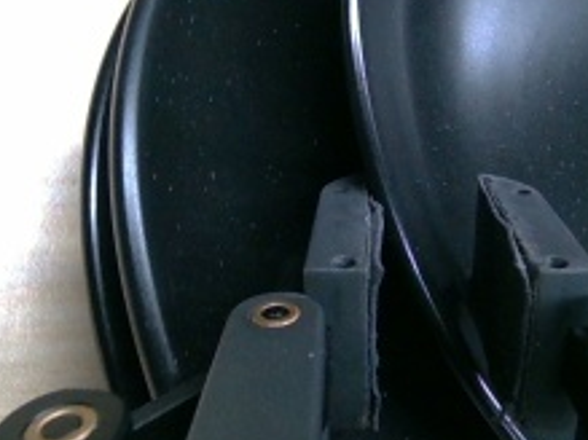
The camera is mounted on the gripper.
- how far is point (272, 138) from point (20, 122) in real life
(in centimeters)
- 4.9 centimeters
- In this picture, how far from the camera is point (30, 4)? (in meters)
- 0.129 meters
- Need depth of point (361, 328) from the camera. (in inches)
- 3.0 inches
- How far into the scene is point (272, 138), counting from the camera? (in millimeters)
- 107 millimeters
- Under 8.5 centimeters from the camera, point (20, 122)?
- no
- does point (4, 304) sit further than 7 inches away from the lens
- no
